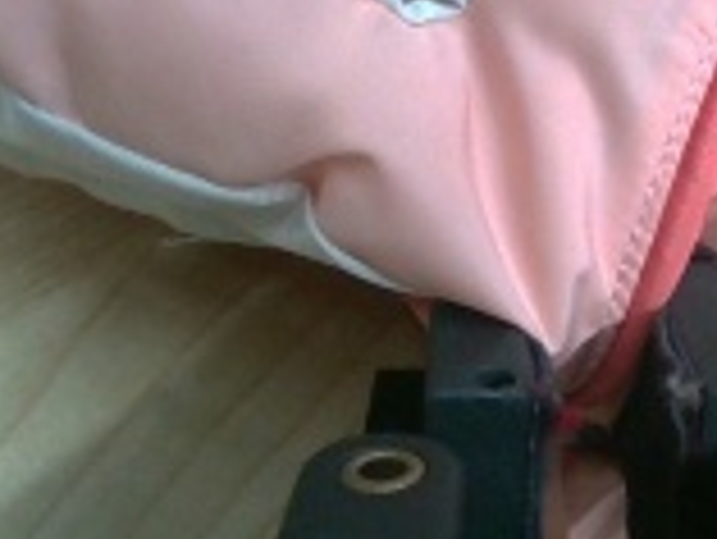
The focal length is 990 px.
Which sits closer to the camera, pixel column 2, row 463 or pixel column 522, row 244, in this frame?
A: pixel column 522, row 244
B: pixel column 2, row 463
A

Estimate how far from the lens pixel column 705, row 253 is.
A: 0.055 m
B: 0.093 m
B

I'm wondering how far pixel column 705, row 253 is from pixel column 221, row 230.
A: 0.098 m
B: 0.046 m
B

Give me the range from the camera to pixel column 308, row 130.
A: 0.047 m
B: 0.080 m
B

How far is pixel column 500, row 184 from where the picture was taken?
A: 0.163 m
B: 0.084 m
B

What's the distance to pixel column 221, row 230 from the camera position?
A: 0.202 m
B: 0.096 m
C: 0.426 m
B

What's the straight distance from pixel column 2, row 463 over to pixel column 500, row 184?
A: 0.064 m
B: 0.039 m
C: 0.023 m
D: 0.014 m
A

